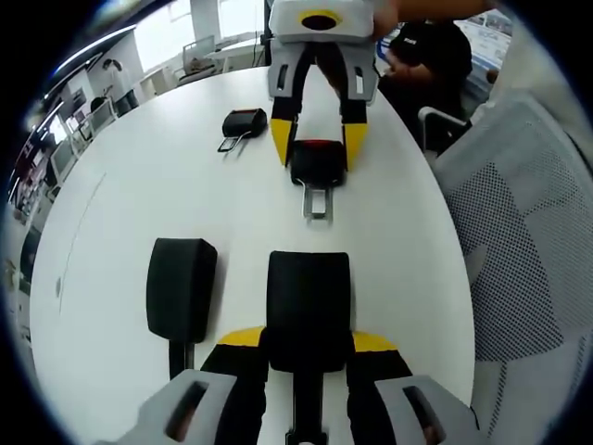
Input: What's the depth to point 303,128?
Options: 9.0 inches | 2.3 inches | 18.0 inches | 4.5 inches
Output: 9.0 inches
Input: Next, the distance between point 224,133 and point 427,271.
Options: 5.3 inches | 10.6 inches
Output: 10.6 inches
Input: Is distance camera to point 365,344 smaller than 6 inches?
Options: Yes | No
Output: Yes
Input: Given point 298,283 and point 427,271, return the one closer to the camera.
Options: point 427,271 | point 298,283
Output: point 298,283
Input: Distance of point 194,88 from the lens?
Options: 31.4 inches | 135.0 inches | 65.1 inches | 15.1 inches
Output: 15.1 inches
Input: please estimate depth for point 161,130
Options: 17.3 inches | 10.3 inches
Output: 10.3 inches
